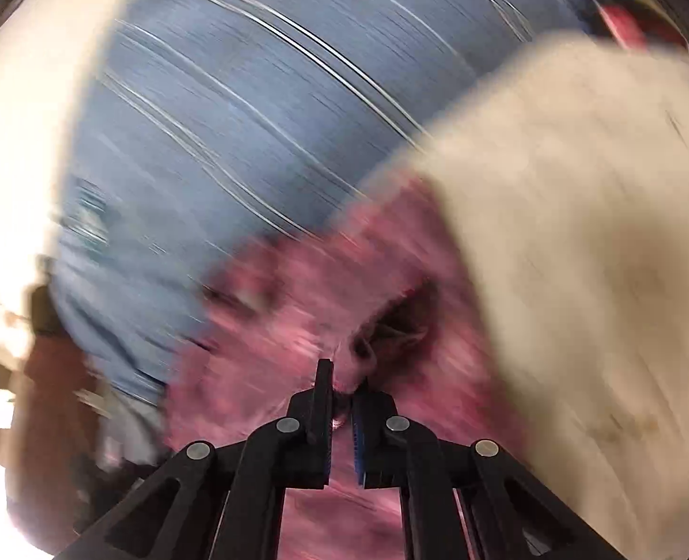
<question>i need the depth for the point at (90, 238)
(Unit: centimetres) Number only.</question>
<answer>33.6</answer>
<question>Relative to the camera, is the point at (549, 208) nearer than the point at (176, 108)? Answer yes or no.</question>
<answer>Yes.</answer>
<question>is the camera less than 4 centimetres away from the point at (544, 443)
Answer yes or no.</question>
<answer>No.</answer>
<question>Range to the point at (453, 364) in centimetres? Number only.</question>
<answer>11.6</answer>
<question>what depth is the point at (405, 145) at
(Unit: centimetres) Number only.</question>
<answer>22.2</answer>
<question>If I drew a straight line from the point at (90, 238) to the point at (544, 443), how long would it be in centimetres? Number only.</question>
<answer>56.6</answer>
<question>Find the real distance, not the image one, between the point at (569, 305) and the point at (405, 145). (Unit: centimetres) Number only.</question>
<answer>18.1</answer>
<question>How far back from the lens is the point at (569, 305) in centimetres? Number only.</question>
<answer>9.3</answer>
